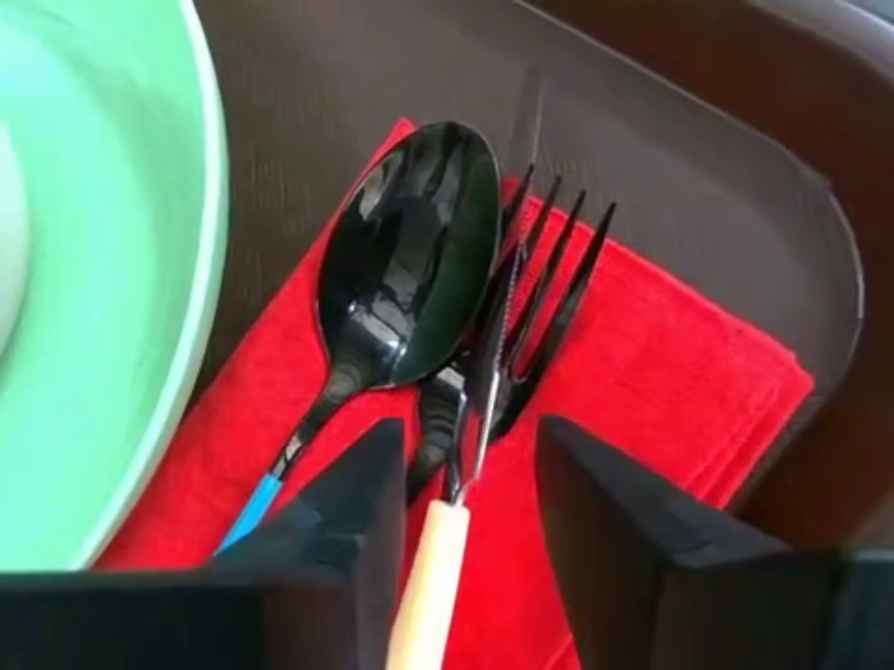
A scanner reads this picture one horizontal line at a time, beginning with the top line. Which of the black spoon @ (412,242) or the fork @ (442,389) does it reach first?
the black spoon
If the items were numbered upward starting from the bottom of the picture, which of the black spoon @ (412,242) or the fork @ (442,389) gets the larger number?
the black spoon
